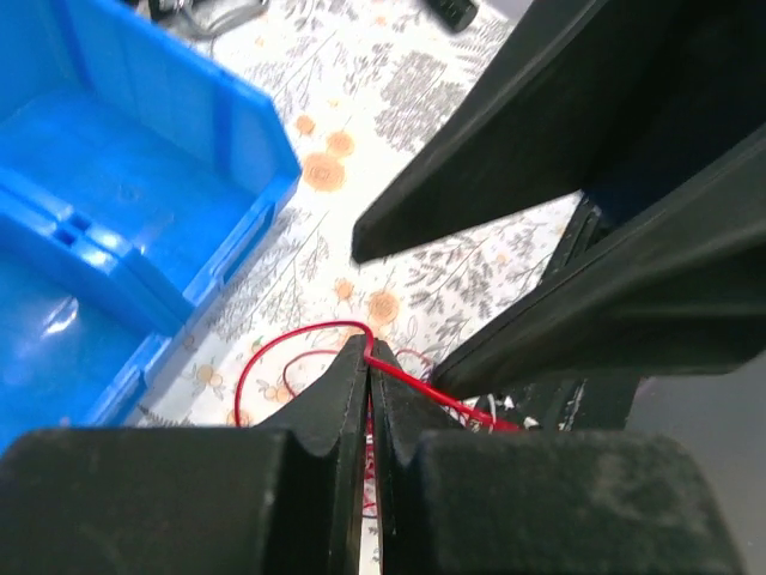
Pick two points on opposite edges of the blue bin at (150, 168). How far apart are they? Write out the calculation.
Real size ≈ 24.0 cm
Edge pixels: (149, 24), (149, 385)
Apparent size = 385 - 24 = 361 px
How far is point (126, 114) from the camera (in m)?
0.402
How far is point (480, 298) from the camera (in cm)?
44.8
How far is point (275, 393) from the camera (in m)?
0.363
